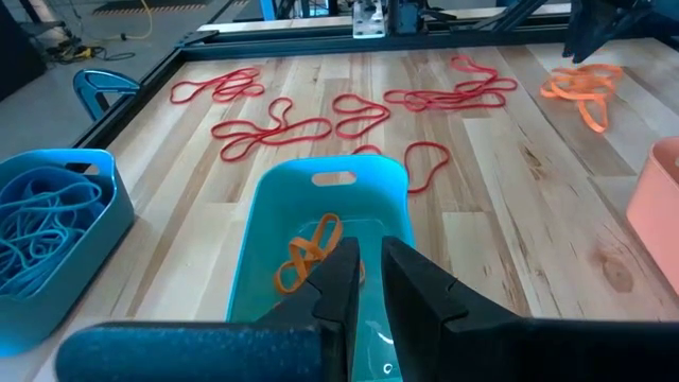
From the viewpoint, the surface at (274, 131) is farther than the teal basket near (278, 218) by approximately 136 millimetres.
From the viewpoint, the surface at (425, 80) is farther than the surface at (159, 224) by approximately 157 millimetres.
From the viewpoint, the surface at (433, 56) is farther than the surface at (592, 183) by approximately 211 millimetres.
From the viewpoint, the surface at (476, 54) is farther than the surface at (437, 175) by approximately 183 millimetres.
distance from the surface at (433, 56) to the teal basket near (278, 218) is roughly 382 millimetres
